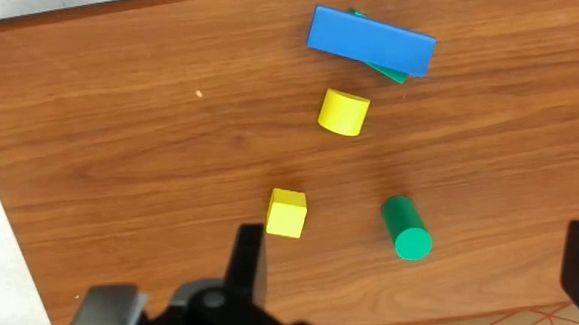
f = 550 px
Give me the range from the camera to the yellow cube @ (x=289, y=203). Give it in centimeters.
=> It's 44.4 cm away.
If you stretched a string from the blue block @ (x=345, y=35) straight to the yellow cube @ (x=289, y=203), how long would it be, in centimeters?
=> About 14.1 cm apart.
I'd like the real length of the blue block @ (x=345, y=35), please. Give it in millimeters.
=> 85 mm end to end.
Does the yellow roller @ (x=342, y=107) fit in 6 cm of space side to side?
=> Yes.
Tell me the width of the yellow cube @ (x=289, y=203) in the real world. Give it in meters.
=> Looks like 0.029 m.
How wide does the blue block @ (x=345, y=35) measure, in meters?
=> I'd say 0.028 m.
